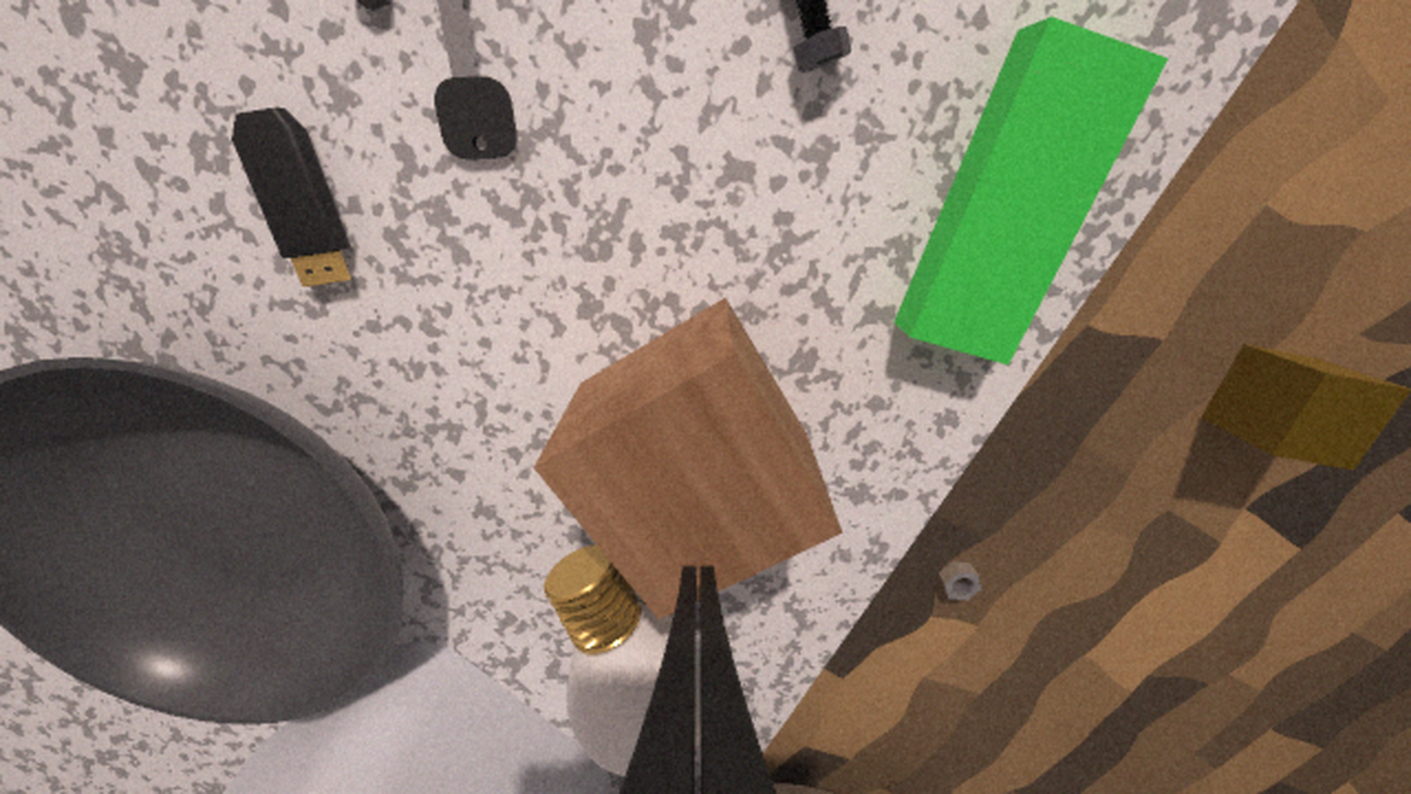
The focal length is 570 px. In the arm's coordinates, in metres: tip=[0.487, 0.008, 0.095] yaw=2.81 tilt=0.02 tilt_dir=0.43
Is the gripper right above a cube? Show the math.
Cube: at (1304, 406)
Spot straight below the gripper: (699, 535)
Offset right in the image ≈ 0.178 m
Offset up in the image ≈ 0.023 m
Image right, in the arm's axes = (cos(yaw), sin(yaw)) = (cos(2.81), sin(2.81)) = (-0.946, 0.326)
Image up, in the arm's axes = (-sin(yaw), cos(yaw)) = (-0.326, -0.946)
Move = offset right × image right + offset up × image up = 0.178 × (-0.946, 0.326) + 0.023 × (-0.326, -0.946) = (-0.176, 0.036) m
New position = tip + move = (0.487, 0.008) + (-0.176, 0.036) = (0.311, 0.044) m
Length of the move = √((-0.176)² + 0.036²) = 0.180 m
Lined up (within 0.02 m)? 0.180 ≥ 0.02, so no
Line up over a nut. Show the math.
Nut: at (960, 587)
Spot straight below the gripper: (699, 535)
Offset right in the image ≈ 0.103 m
Offset up in the image ≈ -0.066 m
Image right, in the arm's axes = (cos(yaw), sin(yaw)) = (cos(2.81), sin(2.81)) = (-0.946, 0.326)
Image up, in the arm's axes = (-sin(yaw), cos(yaw)) = (-0.326, -0.946)
Move = offset right × image right + offset up × image up = 0.103 × (-0.946, 0.326) + (-0.066) × (-0.326, -0.946) = (-0.076, 0.096) m
New position = tip + move = (0.487, 0.008) + (-0.076, 0.096) = (0.411, 0.104) m
Length of the move = √((-0.076)² + 0.096²) = 0.122 m
Lined up already (within 0.02 m)? 0.122 ≥ 0.02, so no
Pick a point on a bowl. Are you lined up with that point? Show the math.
Bowl: at (188, 543)
Spot straight below the gripper: (699, 535)
Offset right in the image ≈ -0.192 m
Offset up in the image ≈ -0.044 m
Image right, in the arm's axes = (cos(yaw), sin(yaw)) = (cos(2.81), sin(2.81)) = (-0.946, 0.326)
Image up, in the arm's axes = (-sin(yaw), cos(yaw)) = (-0.326, -0.946)
Move = offset right × image right + offset up × image up = -0.192 × (-0.946, 0.326) + (-0.044) × (-0.326, -0.946) = (0.196, -0.021) m
New position = tip + move = (0.487, 0.008) + (0.196, -0.021) = (0.683, -0.013) m
Length of the move = √(0.196² + (-0.021)²) = 0.197 m
Lined up (within 0.02 m)? 0.197 ≥ 0.02, so no
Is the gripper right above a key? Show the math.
Key: at (470, 95)
Spot straight below the gripper: (699, 535)
Offset right in the image ≈ -0.063 m
Offset up in the image ≈ 0.106 m
Image right, in the arm's axes = (cos(yaw), sin(yaw)) = (cos(2.81), sin(2.81)) = (-0.946, 0.326)
Image up, in the arm's axes = (-sin(yaw), cos(yaw)) = (-0.326, -0.946)
Move = offset right × image right + offset up × image up = -0.063 × (-0.946, 0.326) + 0.106 × (-0.326, -0.946) = (0.025, -0.121) m
New position = tip + move = (0.487, 0.008) + (0.025, -0.121) = (0.512, -0.113) m
Length of the move = √(0.025² + (-0.121)²) = 0.124 m
Lined up (within 0.02 m)? 0.124 ≥ 0.02, so no
